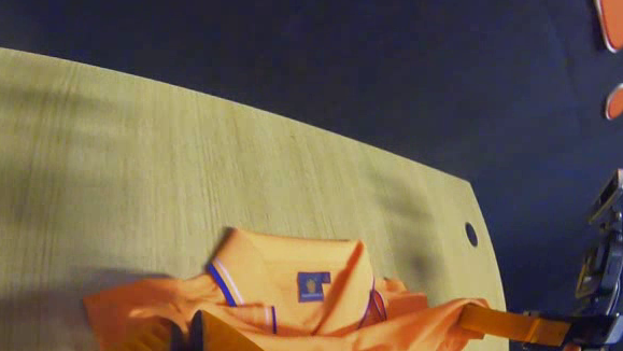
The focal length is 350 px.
depth from camera for point column 30, row 117
[centimeters] Leave out the unit.

19

depth from camera for point column 136, row 340
[centimeters] Leave out the unit.

10

depth from camera for point column 6, row 257
[centimeters] Leave out the unit.

14

depth from camera for point column 22, row 179
[centimeters] Leave out the unit.

17

depth from camera for point column 40, row 171
[centimeters] Leave out the unit.

18

depth from camera for point column 395, row 54
[centimeters] Leave out the unit.

32

